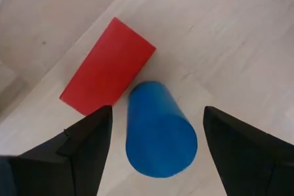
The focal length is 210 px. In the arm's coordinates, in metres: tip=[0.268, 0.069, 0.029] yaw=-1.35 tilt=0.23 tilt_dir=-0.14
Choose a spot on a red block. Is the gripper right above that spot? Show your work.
Red block: pixel (108, 70)
Spot straight below the gripper: (157, 117)
Offset right in the picture ~ -0.027 m
Offset up in the picture ~ 0.022 m
Picture right, in the arm's axes = (cos(yaw), sin(yaw)) = (cos(-1.35), sin(-1.35)) = (0.219, -0.976)
Picture up, in the arm's axes = (-sin(yaw), cos(yaw)) = (0.976, 0.219)
Move = offset right * picture right + offset up * picture up = -0.027 * (0.219, -0.976) + 0.022 * (0.976, 0.219) = (0.016, 0.031) m
Target = tip + move = (0.268, 0.069) + (0.016, 0.031) = (0.284, 0.100) m
Distance to move = sqrt(0.016**2 + 0.031**2) = 0.035 m
Lined up (within 0.02 m)? 0.035 >= 0.02, so no
